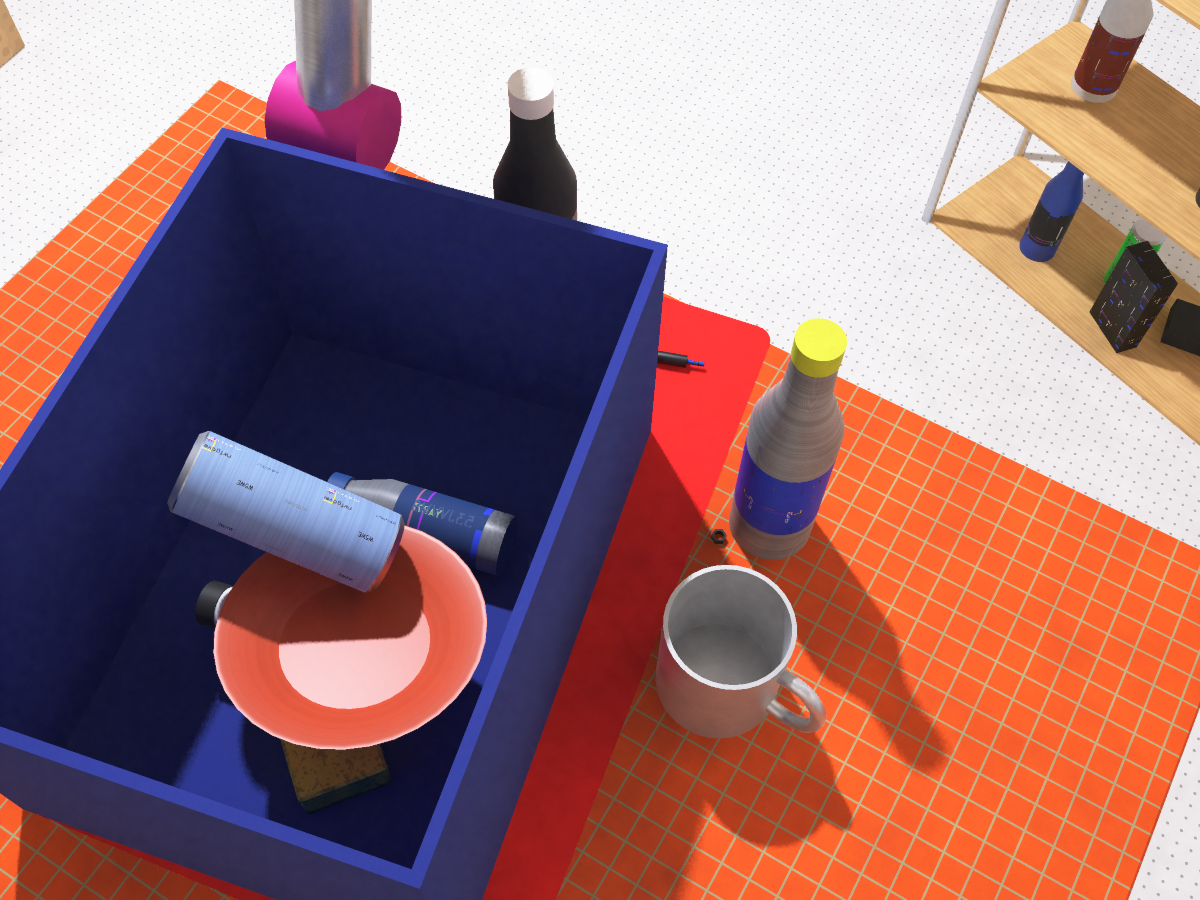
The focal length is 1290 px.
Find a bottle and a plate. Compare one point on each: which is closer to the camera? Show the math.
Bottle: at (443, 519), depth ~ 88.5 cm
Plate: at (350, 646), depth ~ 79.3 cm
Depths: 79.3 < 88.5
Closer to the camera: plate
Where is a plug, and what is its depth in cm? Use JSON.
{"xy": [676, 359], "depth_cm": 99.9}
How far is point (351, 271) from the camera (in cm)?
91.2
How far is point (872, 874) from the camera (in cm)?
81.5
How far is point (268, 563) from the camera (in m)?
0.812
